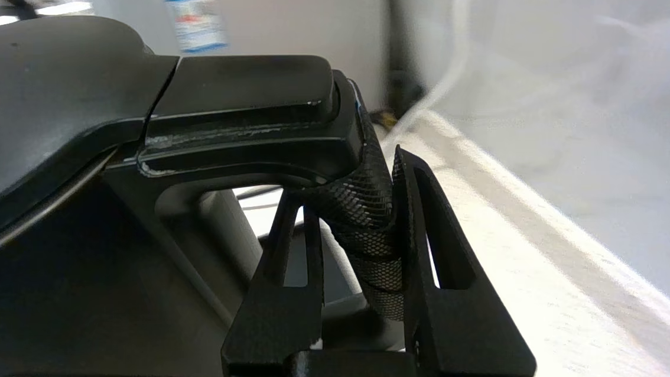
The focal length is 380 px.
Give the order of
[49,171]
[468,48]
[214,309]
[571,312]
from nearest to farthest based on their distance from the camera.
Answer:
[49,171] < [214,309] < [571,312] < [468,48]

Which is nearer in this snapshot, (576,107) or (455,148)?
(576,107)

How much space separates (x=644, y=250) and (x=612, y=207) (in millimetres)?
40

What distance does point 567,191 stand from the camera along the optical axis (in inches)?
14.58

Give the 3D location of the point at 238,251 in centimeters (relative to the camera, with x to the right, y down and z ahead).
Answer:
(-3.5, 2.3, 13.6)

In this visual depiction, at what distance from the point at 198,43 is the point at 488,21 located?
1.057ft

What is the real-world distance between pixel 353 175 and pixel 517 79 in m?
0.351

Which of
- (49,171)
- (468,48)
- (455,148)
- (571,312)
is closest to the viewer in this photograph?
(49,171)

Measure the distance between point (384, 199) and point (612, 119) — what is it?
29.2 cm

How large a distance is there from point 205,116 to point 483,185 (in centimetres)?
44.0

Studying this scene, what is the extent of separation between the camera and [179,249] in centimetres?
11.2

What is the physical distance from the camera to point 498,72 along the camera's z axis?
405mm

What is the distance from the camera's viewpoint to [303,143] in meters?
0.094

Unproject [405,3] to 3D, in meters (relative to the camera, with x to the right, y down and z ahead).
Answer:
(0.096, -0.255, 0.517)

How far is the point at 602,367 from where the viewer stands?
1.046 feet

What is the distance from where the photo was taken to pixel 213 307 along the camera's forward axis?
0.133 metres

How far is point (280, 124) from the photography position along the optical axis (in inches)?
3.79

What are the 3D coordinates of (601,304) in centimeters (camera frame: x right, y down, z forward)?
(24.6, 10.7, 35.3)

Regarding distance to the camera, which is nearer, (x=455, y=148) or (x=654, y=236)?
(x=654, y=236)

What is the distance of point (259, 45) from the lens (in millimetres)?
468

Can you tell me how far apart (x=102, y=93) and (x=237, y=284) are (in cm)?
7.6

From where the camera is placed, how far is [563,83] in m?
0.335
